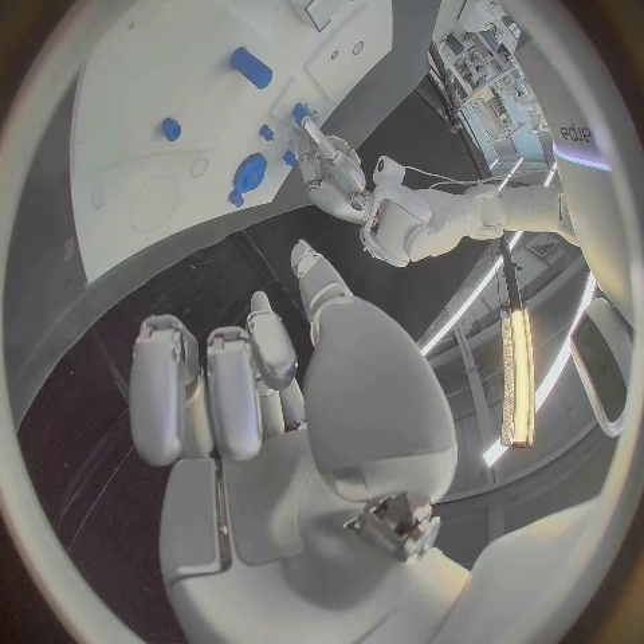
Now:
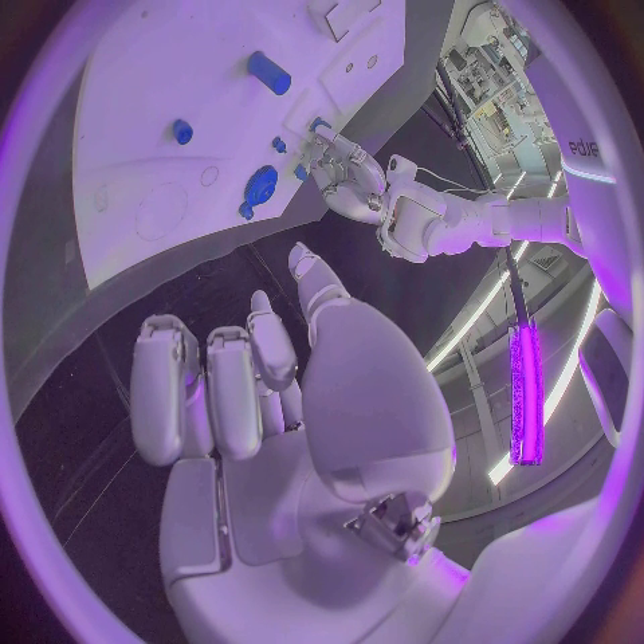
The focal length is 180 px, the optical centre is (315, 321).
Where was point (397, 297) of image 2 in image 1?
[391, 280]
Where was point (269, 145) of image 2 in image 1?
[256, 134]
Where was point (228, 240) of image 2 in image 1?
[220, 228]
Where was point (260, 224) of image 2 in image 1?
[251, 211]
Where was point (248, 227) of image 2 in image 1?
[239, 214]
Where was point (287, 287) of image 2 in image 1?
[283, 275]
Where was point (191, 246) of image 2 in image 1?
[183, 235]
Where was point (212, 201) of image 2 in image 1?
[203, 191]
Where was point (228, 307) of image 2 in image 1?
[223, 294]
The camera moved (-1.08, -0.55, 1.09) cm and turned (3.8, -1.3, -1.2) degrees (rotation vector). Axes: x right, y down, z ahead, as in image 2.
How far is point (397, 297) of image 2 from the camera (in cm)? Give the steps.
Same point in image 1: (391, 280)
Lens distortion: small
With the camera's turn undone = (391, 280) rotated by (-3.8, 1.3, 1.2) degrees = (396, 294)
Disparity in y = 294 - 297 = -3 px, too small to triangulate
Estimated depth ≈ 106.3 cm
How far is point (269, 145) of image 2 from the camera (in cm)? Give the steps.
Same point in image 1: (256, 134)
Lens distortion: too large to triangulate
Estimated depth ≈ 20.1 cm
